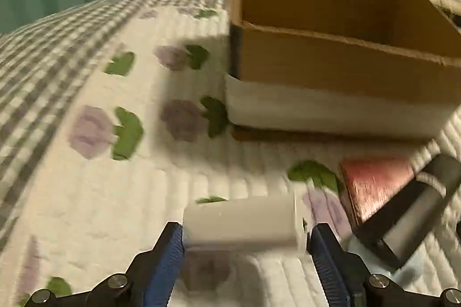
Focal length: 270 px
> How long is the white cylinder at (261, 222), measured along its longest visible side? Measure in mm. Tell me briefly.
Maybe 54 millimeters.
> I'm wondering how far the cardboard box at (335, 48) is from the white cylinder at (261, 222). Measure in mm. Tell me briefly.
Somewhere around 116 millimeters.
